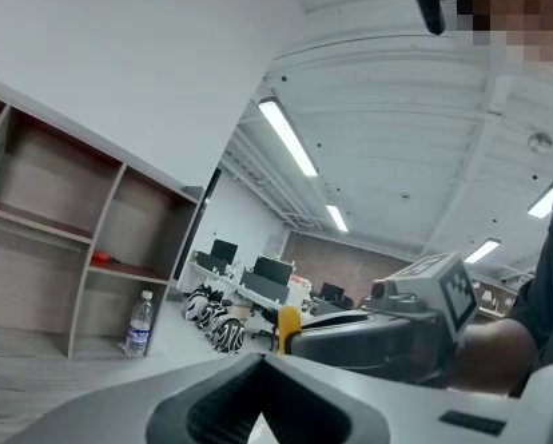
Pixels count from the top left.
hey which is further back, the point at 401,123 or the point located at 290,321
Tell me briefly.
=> the point at 401,123
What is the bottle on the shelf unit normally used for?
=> It is normally used for holding a drink such as water.
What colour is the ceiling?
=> The ceiling is white.
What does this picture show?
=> It shows a tilted view of an office-like room with a shelf on the left, desks with monitors in the background, and gripper equipment in the foreground.
